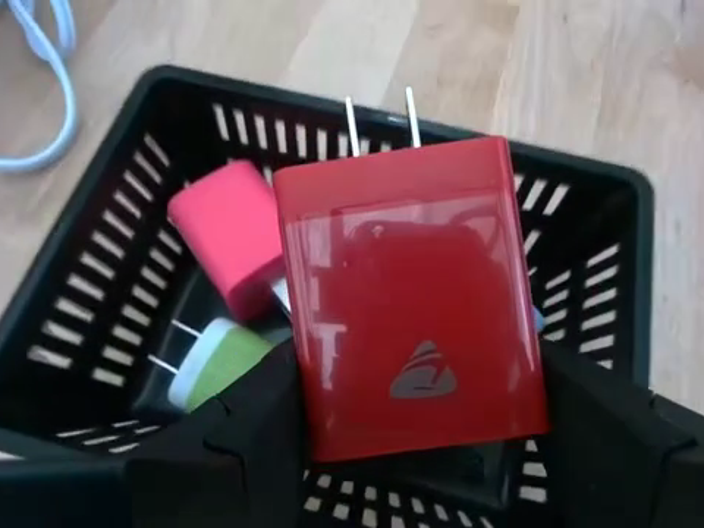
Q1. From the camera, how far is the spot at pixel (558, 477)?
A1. approx. 3.4 in

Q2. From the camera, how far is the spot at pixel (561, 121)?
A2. approx. 8.3 in

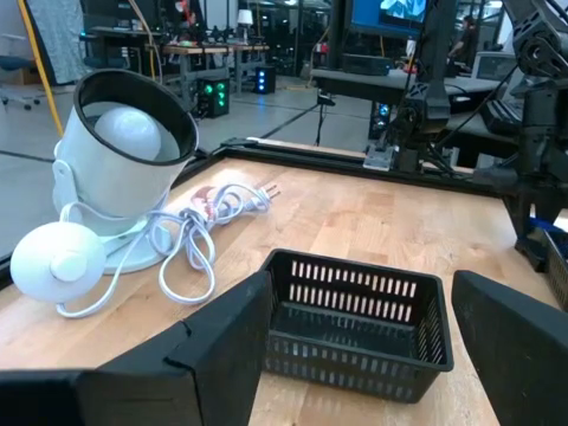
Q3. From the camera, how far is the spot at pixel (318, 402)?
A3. approx. 10.9 in

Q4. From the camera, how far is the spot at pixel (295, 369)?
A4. approx. 11.1 in

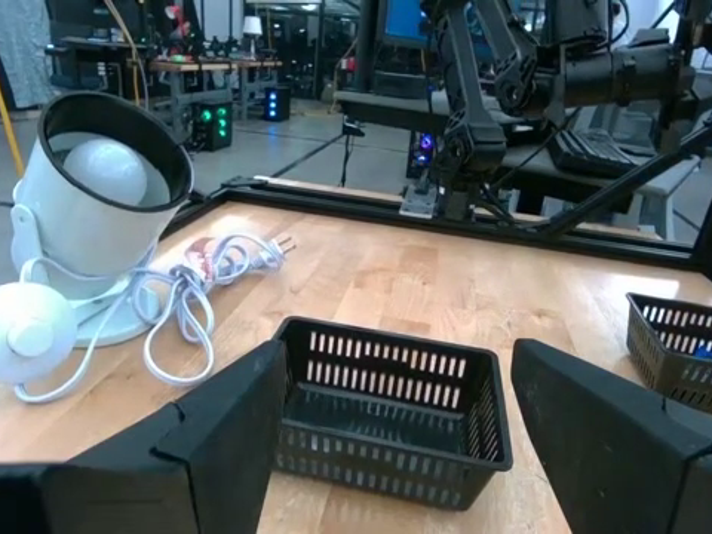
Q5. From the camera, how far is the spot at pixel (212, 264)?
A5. approx. 19.5 in

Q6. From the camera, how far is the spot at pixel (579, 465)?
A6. approx. 3.2 in

